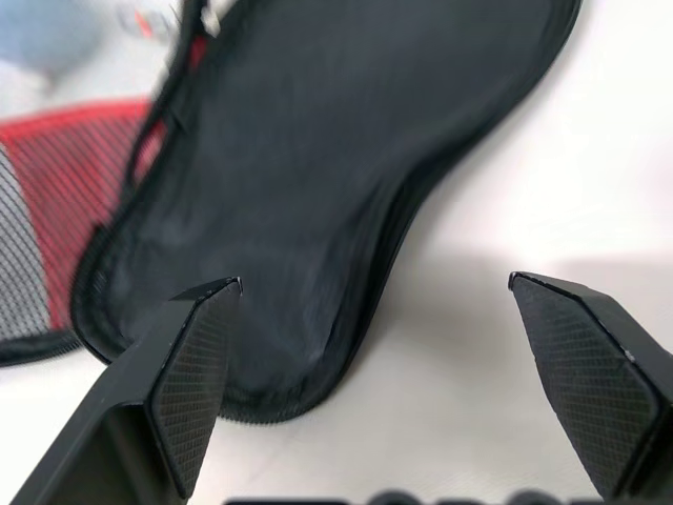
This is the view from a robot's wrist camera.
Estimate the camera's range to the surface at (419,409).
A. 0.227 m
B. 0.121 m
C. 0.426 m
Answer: B. 0.121 m
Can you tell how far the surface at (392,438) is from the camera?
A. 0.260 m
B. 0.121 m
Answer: B. 0.121 m
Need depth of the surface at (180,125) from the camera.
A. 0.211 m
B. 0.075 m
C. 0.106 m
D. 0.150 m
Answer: A. 0.211 m
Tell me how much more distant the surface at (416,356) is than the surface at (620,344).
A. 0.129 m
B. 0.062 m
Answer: B. 0.062 m
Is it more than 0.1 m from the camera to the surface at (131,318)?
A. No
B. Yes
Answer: B. Yes
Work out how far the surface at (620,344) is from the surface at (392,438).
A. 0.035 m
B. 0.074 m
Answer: B. 0.074 m
